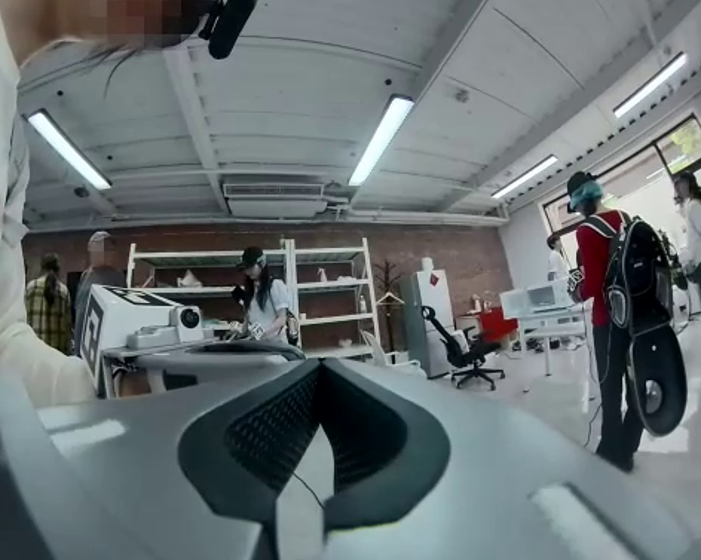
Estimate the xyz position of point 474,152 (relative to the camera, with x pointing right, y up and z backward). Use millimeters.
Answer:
(1772, 1712, -2646)

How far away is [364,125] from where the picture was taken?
6.690 ft

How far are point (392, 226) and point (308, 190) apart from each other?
6.002 ft

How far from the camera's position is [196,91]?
1.218 metres

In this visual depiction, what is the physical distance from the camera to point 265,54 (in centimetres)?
108.9

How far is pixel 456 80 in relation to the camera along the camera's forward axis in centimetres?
152.0

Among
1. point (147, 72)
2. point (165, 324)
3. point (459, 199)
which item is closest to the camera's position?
point (165, 324)

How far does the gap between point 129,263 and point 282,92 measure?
266.7 cm

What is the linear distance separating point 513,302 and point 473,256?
2855mm

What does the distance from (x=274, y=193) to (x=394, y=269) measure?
2315mm

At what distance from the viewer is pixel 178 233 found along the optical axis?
9.202 feet

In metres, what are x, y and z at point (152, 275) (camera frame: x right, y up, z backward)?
(-2.794, -0.018, -2.504)

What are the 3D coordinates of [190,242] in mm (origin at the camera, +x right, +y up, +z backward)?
(-2391, 508, -2854)

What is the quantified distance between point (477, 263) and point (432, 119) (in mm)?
3332

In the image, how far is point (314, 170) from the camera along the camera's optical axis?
101.52 inches

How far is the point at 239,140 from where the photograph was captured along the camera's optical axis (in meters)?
1.925

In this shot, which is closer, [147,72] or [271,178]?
[147,72]

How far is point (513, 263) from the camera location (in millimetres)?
4609

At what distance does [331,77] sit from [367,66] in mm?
314

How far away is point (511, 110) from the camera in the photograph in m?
1.859

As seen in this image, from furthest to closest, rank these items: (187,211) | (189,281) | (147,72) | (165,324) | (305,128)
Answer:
(187,211)
(189,281)
(305,128)
(147,72)
(165,324)

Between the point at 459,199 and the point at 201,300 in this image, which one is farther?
the point at 459,199

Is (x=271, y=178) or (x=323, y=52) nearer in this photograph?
(x=323, y=52)
